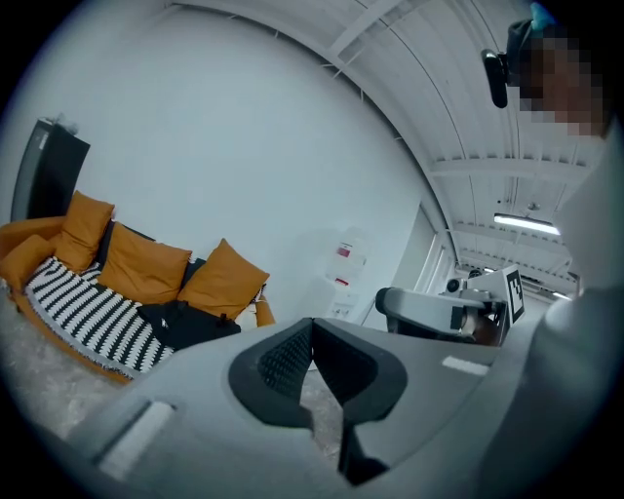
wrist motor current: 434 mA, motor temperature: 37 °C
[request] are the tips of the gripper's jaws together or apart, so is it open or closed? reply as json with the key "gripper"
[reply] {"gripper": "closed"}
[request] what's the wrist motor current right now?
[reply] 434 mA
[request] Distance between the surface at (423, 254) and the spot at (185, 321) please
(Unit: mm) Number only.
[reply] 3781
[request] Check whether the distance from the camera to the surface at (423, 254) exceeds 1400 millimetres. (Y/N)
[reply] Y
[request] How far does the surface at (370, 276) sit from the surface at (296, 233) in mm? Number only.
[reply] 1080
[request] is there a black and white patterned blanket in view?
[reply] yes, there is
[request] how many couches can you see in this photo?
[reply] there is one couch.
